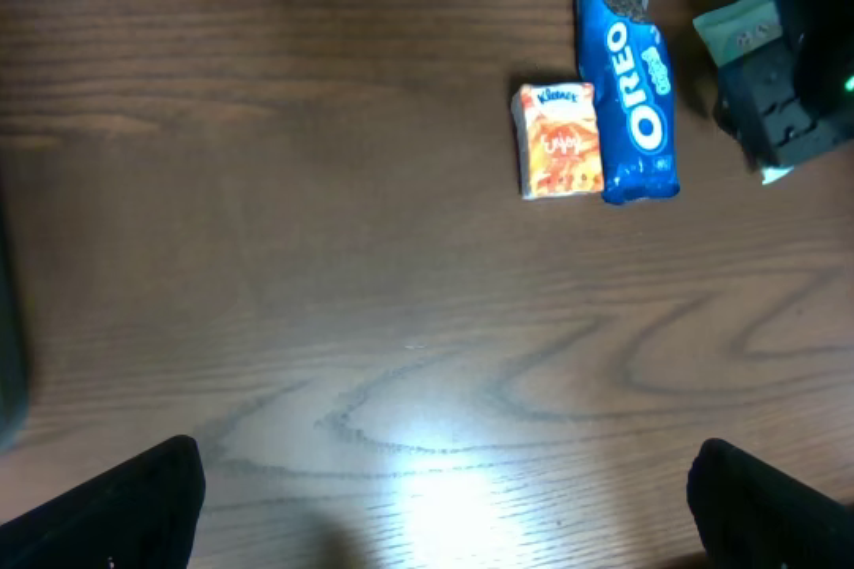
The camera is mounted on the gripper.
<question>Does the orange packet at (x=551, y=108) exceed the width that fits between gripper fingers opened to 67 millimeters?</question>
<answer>no</answer>
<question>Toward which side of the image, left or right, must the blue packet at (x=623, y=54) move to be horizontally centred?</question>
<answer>left</answer>
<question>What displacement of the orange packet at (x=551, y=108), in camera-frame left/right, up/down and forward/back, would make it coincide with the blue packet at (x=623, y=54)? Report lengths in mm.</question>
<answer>right 48 / up 36 / back 1</answer>
